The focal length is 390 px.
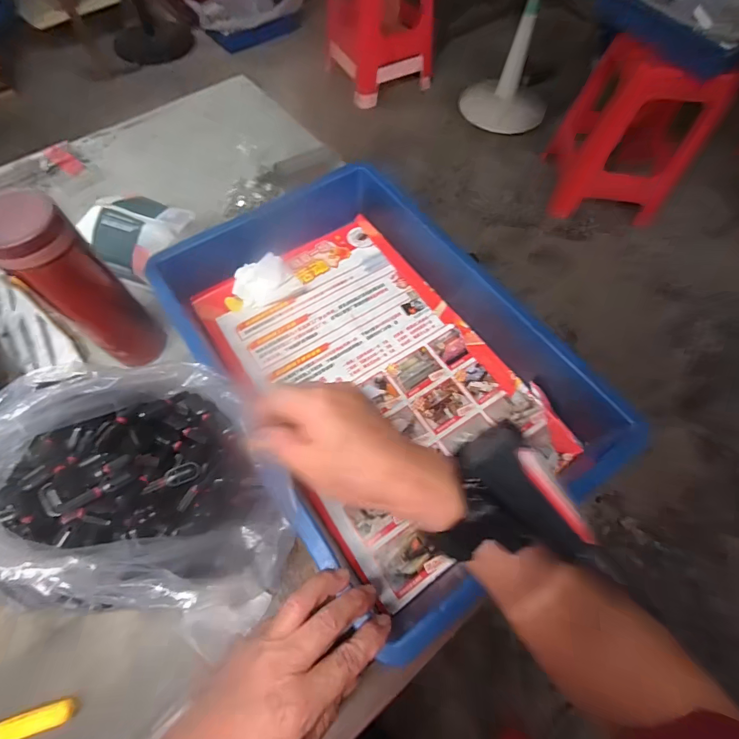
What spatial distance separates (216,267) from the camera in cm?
46.1

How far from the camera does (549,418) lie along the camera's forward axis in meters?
0.408

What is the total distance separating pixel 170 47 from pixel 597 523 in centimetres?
252.4

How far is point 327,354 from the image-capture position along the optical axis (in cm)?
44.2

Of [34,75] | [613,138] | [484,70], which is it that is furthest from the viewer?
[484,70]

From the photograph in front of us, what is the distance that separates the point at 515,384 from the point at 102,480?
0.383 metres

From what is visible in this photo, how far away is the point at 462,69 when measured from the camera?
2155 millimetres

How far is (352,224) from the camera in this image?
52.7 cm

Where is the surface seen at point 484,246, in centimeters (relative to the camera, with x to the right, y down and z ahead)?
(40.8, -43.7, 138.6)

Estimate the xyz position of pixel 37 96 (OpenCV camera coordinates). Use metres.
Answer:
(-1.361, -1.118, 1.601)

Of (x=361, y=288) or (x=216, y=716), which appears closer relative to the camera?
(x=216, y=716)

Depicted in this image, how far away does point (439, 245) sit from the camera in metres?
0.451

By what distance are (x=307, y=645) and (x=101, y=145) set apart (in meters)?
0.708

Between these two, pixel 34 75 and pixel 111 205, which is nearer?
pixel 111 205

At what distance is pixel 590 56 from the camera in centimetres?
152.8

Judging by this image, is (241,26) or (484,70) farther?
(484,70)

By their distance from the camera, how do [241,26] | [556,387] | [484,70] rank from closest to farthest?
[556,387], [241,26], [484,70]

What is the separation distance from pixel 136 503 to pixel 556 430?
0.382 metres

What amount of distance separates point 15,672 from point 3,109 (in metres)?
2.129

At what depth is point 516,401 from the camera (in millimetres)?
422

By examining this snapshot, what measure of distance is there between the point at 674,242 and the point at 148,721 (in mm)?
2009

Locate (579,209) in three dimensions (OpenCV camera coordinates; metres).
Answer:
(0.769, -0.584, 1.429)

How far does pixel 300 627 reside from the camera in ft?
0.794
